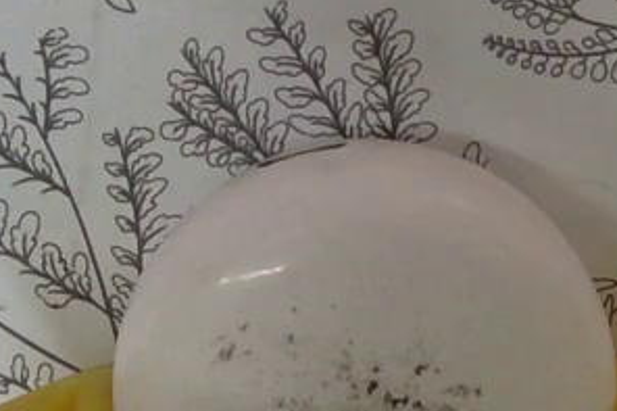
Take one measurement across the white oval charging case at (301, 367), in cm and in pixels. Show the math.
Physical span: about 4.7 cm
Endpoints: (113, 367), (615, 367)
Span in the image = 615 - 113 = 502 px
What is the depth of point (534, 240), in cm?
7.4
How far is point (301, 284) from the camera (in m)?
0.070
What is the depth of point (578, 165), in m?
0.090
